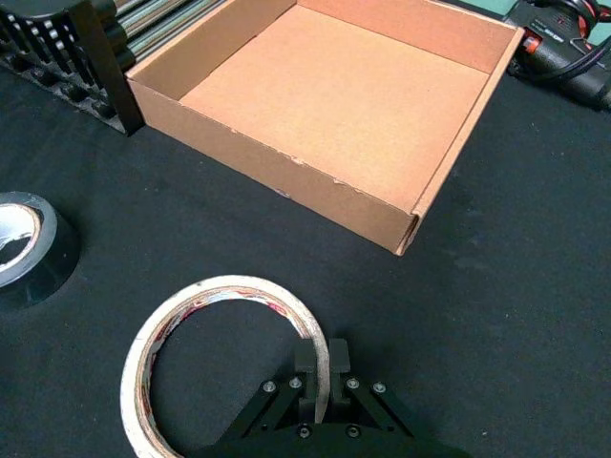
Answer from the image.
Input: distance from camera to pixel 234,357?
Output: Approx. 18.2 centimeters
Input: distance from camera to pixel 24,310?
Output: Approx. 19.1 centimeters
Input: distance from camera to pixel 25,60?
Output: Approx. 28.1 centimeters
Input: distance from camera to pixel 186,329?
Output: Approx. 18.9 centimeters
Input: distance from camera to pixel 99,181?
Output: Approx. 23.6 centimeters
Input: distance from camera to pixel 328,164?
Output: Approx. 24.6 centimeters
